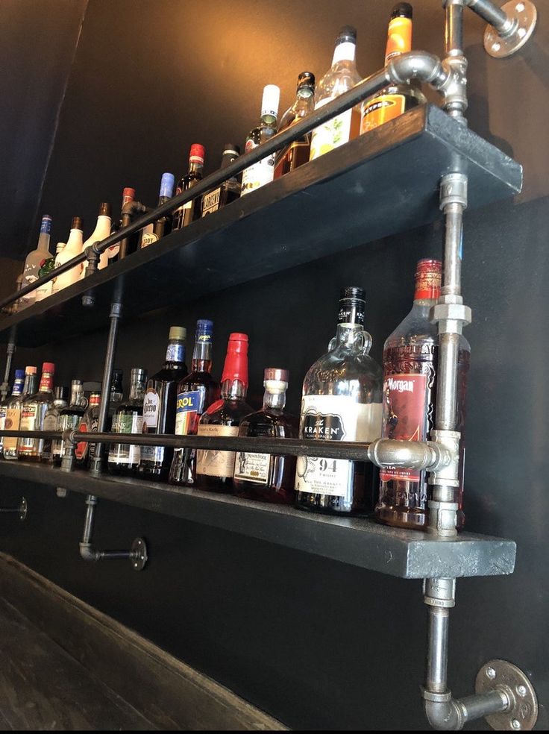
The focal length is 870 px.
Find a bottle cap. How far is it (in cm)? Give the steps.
Location: (236, 359)
Opposite edges: (234, 380), (238, 333)
Apparent size = √((238 - 234)² + (380 - 333)²) = 47 px
Physical size ≈ 7.0 cm
Distance = focal length · physical size / apparent size = 870 · 7.0 / 47 = 129.6 cm
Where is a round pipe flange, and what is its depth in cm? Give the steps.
Location: (514, 694)
Opposite edges: (491, 660), (527, 730)
Apparent size = √((527 - 491)² + (730 - 660)²) = 79 px
Physical size ≈ 8.8 cm
Distance = focal length · physical size / apparent size = 870 · 8.8 / 79 = 96.9 cm
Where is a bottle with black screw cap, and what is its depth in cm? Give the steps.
Location: (340, 414)
Opposite edges: (329, 512), (353, 286)
Apparent size = √((353 - 329)² + (512 - 286)²) = 227 px
Physical size ≈ 28.5 cm
Distance = focal length · physical size / apparent size = 870 · 28.5 / 227 = 109.2 cm
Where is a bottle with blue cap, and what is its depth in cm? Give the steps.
Location: (193, 402)
Opposite edges: (180, 482), (208, 320)
Apparent size = √((208 - 180)² + (482 - 320)²) = 164 px
Physical size ≈ 26.3 cm
Distance = focal length · physical size / apparent size = 870 · 26.3 / 164 = 139.5 cm
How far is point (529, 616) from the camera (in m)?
0.976
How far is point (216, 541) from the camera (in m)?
1.443
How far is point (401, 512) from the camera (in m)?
1.003
